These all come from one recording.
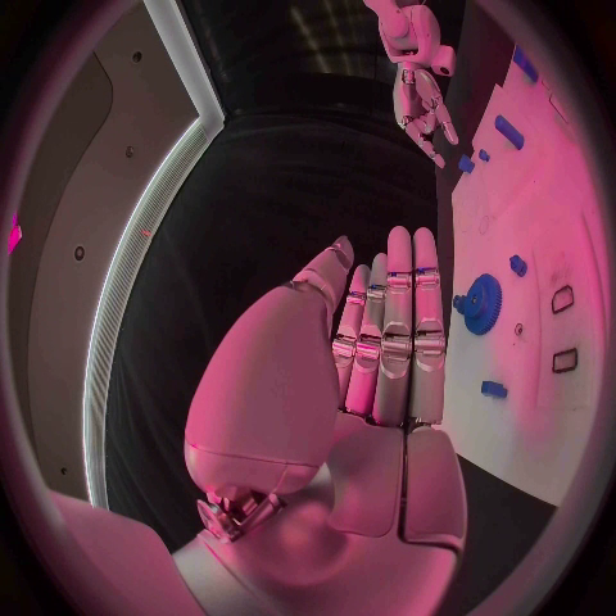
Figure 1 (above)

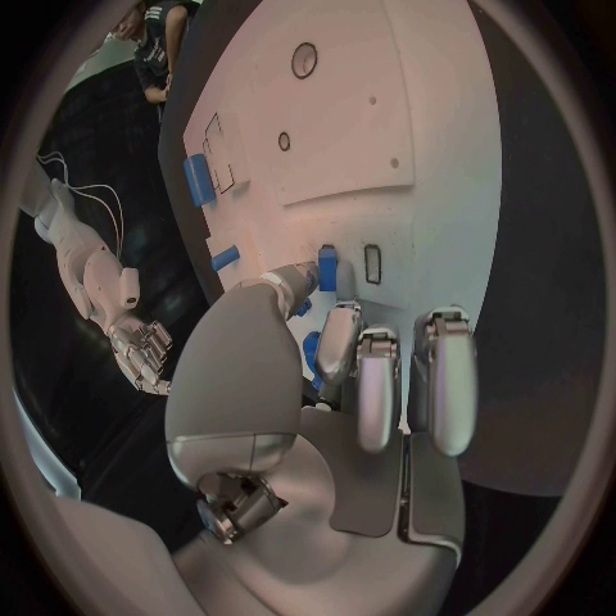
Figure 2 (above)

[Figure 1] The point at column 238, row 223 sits 742 millimetres from the camera.
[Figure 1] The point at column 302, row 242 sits 681 millimetres from the camera.
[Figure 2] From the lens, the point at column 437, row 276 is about 99 millimetres away.
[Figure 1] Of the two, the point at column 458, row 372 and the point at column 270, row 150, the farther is the point at column 270, row 150.
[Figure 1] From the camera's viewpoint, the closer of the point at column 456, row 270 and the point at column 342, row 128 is the point at column 456, row 270.
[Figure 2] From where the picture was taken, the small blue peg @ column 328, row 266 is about 131 millimetres away.
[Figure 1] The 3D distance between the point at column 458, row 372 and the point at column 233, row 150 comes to 1326 millimetres.
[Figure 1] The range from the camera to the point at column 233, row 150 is 881 millimetres.
